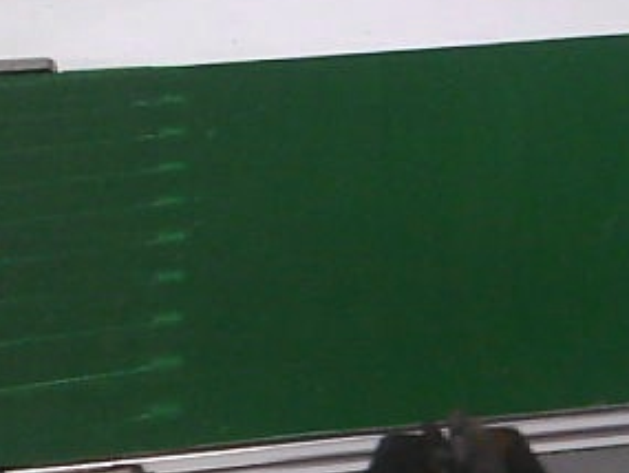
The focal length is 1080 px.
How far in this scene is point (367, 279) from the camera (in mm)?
324

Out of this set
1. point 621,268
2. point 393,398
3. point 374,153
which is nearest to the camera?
point 393,398

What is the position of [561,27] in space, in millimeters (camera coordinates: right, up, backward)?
(112, 95, -484)

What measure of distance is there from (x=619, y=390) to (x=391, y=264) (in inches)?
3.05

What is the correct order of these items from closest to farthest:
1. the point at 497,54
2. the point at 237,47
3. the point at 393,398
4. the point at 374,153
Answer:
the point at 393,398 < the point at 374,153 < the point at 497,54 < the point at 237,47

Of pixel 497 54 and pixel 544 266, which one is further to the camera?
pixel 497 54

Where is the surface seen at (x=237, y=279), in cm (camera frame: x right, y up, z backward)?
(-2.3, -1.3, -32.7)

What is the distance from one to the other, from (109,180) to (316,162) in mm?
66

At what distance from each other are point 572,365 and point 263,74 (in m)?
0.152

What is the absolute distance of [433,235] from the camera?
1.091 feet

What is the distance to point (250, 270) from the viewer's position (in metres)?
0.329

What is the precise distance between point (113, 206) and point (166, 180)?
0.018 meters

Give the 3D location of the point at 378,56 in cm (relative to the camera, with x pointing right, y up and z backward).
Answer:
(2.3, 6.3, -38.2)

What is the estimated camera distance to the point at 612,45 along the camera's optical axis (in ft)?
1.242

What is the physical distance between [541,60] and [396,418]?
5.90 inches

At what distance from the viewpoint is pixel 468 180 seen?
1.132 ft

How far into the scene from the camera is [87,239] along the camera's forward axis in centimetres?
34.0

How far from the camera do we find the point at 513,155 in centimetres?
35.0

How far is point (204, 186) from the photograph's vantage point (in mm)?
350

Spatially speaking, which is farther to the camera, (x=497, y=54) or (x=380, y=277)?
(x=497, y=54)

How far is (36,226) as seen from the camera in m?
0.345

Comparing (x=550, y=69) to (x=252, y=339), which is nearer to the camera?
(x=252, y=339)

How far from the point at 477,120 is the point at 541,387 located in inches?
4.09
